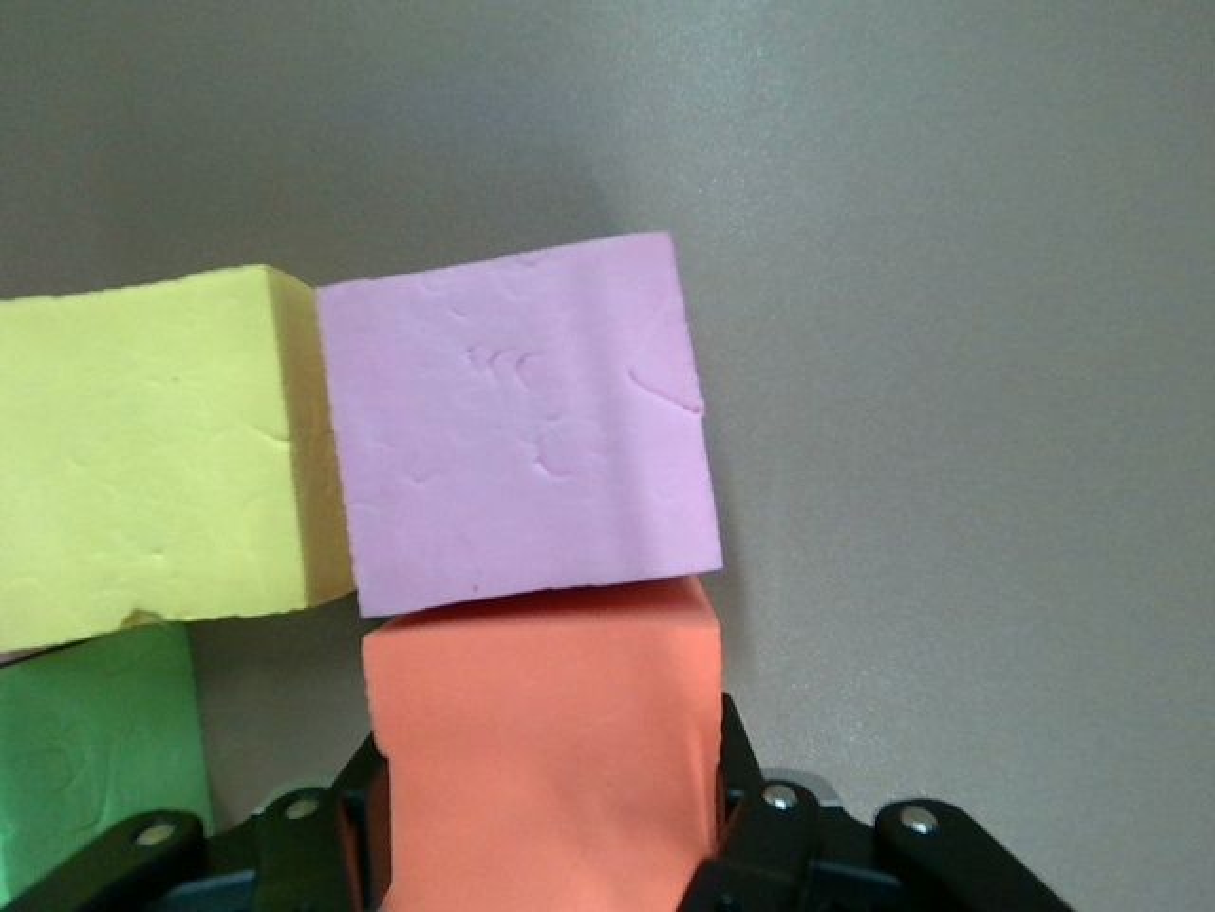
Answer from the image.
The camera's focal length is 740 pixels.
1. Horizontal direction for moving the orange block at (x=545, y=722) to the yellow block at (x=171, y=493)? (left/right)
Left.
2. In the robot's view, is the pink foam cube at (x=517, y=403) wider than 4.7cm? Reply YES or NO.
YES.
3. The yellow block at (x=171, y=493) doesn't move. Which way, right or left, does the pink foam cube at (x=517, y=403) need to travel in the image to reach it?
Left.
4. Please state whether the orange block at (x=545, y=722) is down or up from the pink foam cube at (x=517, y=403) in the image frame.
Down.
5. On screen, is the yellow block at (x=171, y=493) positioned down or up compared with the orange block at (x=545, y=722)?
Up.
